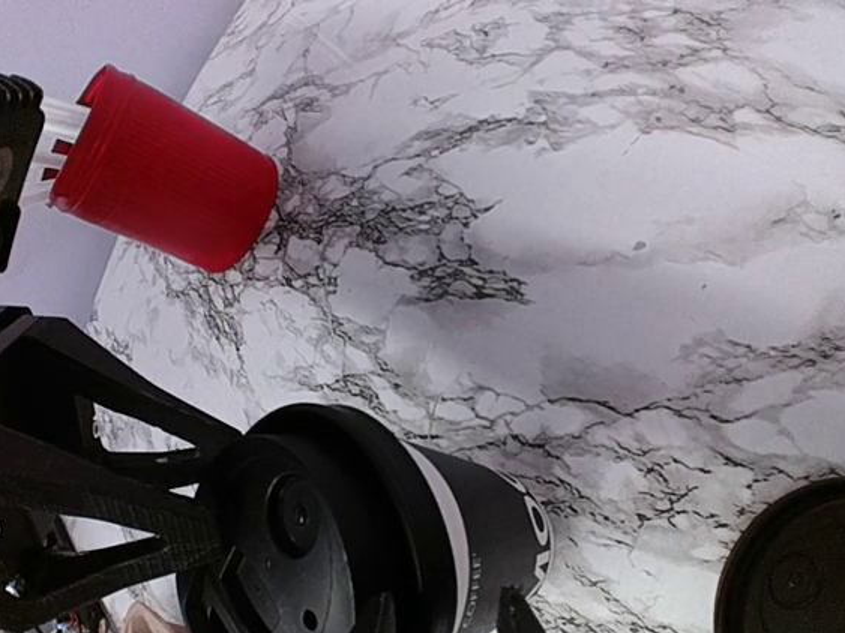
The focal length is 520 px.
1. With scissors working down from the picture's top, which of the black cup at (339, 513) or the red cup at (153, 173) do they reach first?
the red cup
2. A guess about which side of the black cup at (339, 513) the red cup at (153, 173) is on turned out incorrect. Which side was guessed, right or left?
right
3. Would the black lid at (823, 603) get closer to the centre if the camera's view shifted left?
no
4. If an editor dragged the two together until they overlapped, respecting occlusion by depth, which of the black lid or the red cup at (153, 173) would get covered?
the red cup
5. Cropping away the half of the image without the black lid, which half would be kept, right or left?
right
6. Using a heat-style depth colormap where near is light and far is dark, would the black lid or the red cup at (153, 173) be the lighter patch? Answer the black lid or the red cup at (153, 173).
the black lid
